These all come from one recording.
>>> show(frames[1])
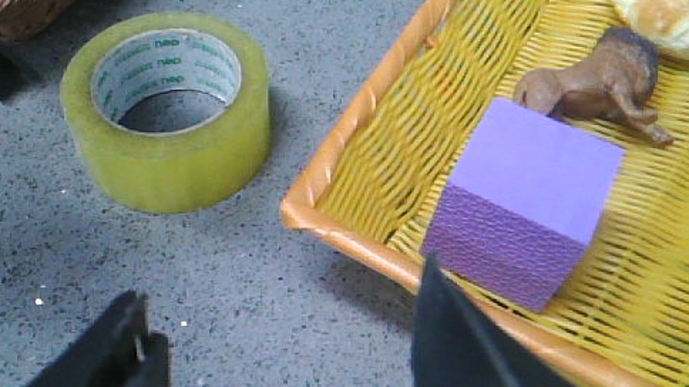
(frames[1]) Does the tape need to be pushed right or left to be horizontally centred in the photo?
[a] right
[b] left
a
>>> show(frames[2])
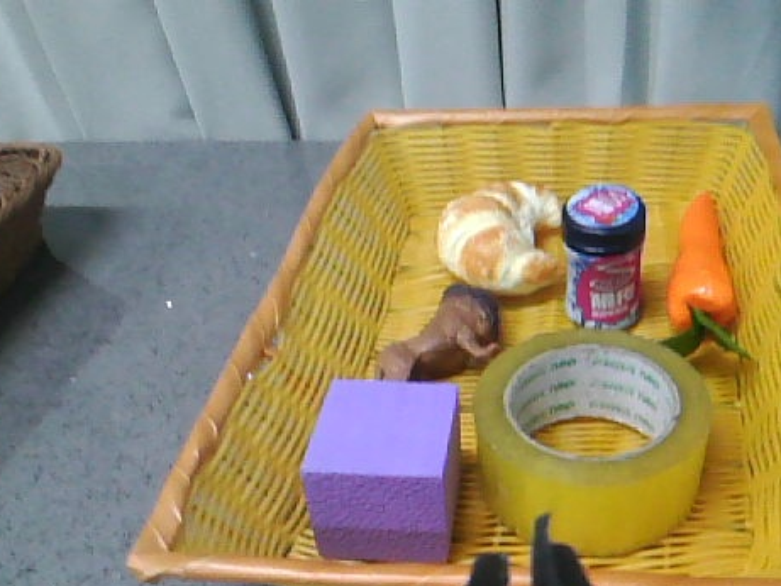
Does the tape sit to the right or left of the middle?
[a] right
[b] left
a
